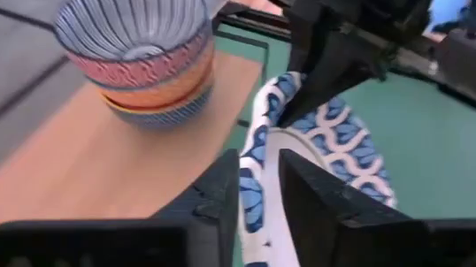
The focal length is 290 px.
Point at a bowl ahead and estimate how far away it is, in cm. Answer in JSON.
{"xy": [134, 30], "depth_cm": 26.7}
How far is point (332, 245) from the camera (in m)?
0.061
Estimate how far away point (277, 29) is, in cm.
68.0
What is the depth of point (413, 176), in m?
0.449
